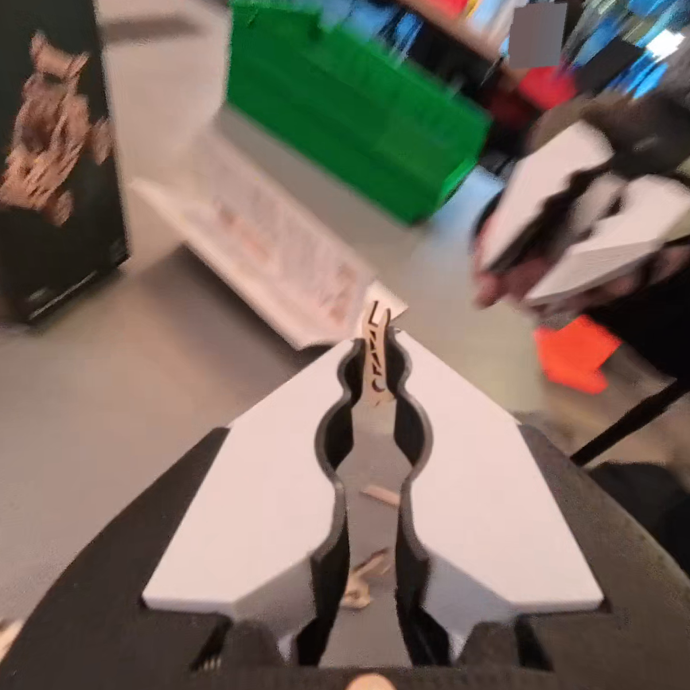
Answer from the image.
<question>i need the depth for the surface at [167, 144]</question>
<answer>The depth is 46.9 centimeters.</answer>
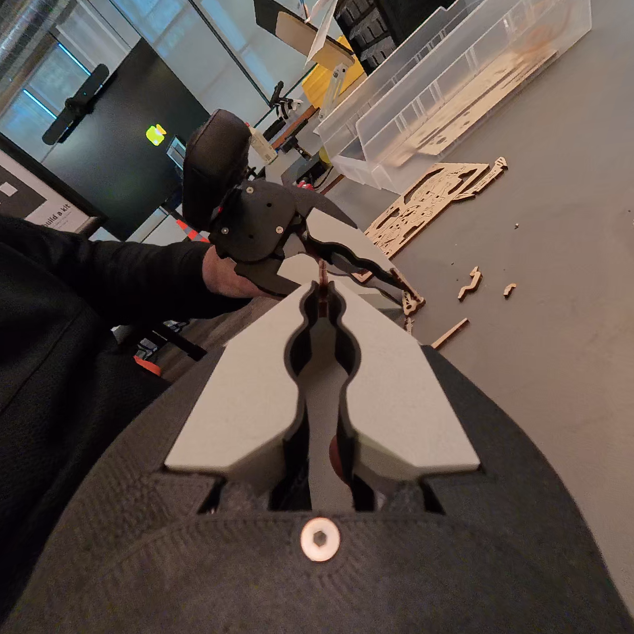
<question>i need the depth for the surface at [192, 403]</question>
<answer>The depth is 7.7 centimeters.</answer>
